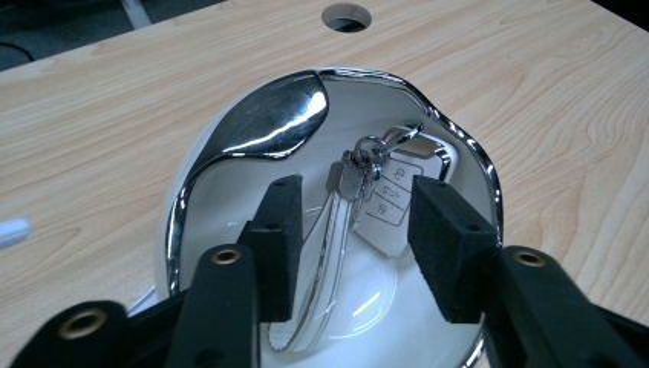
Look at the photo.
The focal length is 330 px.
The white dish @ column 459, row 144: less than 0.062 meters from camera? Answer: No
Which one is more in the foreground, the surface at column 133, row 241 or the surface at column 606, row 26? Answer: The surface at column 133, row 241
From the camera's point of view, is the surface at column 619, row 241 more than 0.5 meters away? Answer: No
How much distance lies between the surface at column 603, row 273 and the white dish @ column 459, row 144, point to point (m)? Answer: 0.152 meters
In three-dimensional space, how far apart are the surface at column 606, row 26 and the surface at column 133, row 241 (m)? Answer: 0.474 meters
